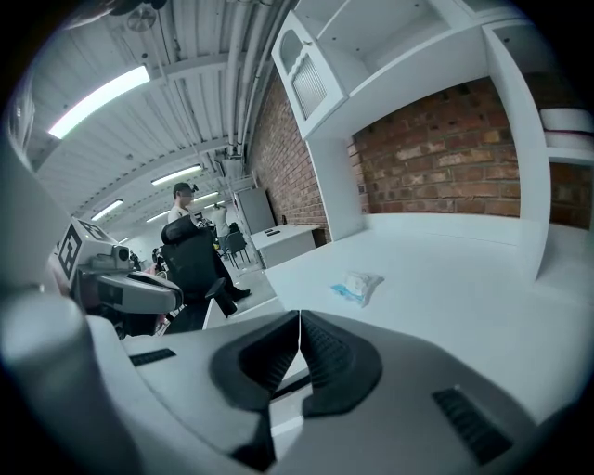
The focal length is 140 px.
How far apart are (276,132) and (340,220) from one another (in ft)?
4.963

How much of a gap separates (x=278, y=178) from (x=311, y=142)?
1424mm

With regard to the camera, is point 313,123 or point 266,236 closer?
point 313,123

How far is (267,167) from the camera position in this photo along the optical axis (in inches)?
83.94

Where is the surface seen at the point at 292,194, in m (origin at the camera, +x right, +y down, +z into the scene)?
(-0.093, -0.582, 1.668)

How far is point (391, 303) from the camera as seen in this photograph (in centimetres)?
23.2

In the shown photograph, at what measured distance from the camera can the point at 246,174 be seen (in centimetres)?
389.6

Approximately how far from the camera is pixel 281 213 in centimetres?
231.3

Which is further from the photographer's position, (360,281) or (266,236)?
(266,236)

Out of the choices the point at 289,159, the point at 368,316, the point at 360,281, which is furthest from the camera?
the point at 289,159

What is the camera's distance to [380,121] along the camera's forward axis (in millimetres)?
482

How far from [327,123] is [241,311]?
6.119 feet

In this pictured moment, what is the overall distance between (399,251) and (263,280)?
81.63 inches

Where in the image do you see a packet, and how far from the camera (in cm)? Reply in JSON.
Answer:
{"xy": [356, 286], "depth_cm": 28.3}

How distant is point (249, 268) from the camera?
2.843 metres

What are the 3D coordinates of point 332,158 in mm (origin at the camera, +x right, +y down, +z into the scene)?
(161, -417, 629)

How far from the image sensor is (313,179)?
1174mm

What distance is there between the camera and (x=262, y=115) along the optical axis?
62.46 inches
